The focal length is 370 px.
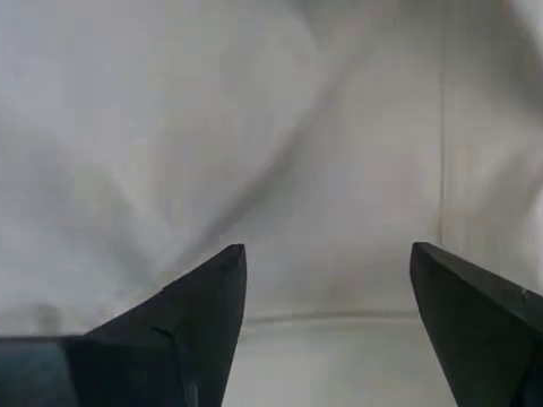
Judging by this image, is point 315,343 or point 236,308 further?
point 315,343

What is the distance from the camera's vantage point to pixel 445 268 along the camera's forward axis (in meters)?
0.08

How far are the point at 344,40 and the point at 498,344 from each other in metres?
0.09

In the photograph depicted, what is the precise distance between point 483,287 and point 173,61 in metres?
0.10

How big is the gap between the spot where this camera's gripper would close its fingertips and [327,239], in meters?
0.02

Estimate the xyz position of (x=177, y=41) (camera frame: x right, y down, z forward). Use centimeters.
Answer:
(-2.7, -4.7, 10.8)

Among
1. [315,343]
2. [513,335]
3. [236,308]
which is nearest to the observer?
[513,335]

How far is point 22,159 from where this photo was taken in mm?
106

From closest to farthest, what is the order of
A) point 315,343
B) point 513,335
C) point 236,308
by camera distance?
point 513,335 < point 236,308 < point 315,343

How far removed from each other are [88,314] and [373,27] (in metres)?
0.13

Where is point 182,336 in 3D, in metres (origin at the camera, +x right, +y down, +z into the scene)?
(-0.015, 0.022, 0.061)

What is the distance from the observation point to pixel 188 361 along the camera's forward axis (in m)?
0.06

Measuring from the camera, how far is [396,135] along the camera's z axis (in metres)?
0.12

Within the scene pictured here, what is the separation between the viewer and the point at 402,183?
12.5cm

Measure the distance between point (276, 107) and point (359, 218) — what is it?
4.7 centimetres

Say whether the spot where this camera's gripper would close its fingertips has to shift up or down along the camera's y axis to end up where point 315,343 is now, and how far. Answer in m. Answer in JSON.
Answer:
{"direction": "down", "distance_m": 0.033}

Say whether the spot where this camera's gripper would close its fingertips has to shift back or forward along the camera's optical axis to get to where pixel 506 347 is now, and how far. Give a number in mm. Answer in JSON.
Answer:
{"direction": "back", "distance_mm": 45}

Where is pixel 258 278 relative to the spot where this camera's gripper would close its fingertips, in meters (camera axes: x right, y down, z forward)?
(-0.021, 0.007, 0.019)

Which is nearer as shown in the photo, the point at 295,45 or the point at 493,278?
the point at 493,278

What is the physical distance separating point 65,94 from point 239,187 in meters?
0.06

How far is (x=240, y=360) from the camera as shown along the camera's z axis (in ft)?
0.43

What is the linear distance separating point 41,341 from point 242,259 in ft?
0.22

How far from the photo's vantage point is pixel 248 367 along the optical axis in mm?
132

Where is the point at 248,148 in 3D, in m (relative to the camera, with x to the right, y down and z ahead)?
(-0.007, -0.017, 0.117)

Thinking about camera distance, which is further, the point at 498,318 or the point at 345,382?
the point at 345,382

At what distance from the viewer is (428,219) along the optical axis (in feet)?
0.42

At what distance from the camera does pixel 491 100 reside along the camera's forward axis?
12.2 centimetres
